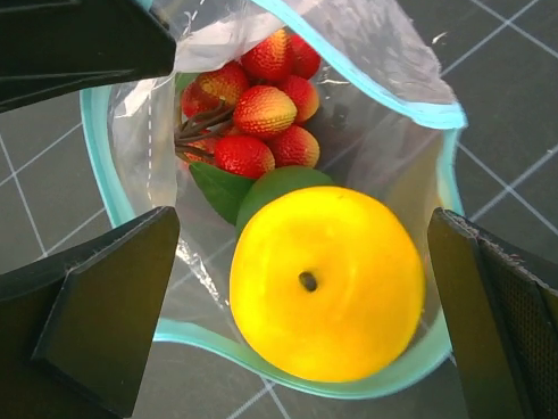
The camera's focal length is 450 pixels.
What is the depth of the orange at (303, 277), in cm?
17.5
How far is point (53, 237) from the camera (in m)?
0.394
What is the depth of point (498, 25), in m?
0.372
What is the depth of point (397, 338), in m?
0.165
